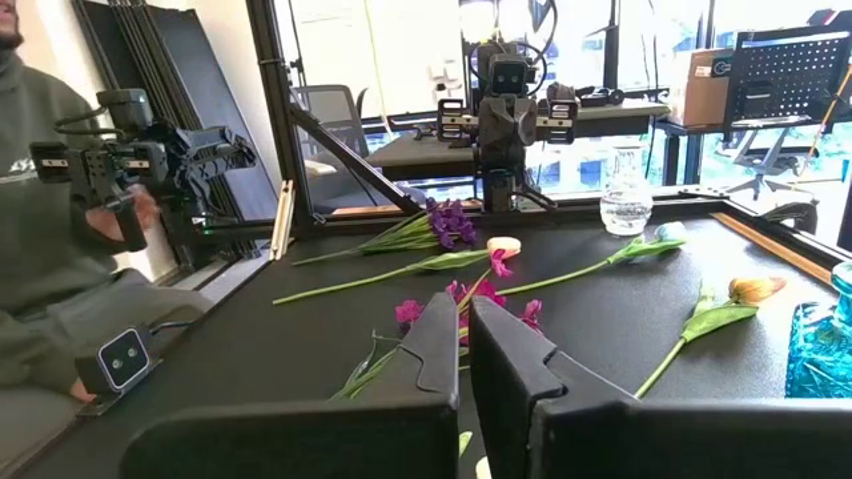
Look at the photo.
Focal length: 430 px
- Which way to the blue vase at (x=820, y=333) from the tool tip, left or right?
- right
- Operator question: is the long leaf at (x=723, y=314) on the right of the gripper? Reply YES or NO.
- YES
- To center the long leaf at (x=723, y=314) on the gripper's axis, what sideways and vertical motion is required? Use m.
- right: 0.264 m; down: 0.155 m
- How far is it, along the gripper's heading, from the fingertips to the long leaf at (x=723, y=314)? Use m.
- 0.262 m
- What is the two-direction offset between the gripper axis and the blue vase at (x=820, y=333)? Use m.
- right: 0.195 m; down: 0.071 m
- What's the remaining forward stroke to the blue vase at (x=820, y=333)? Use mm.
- 101 mm
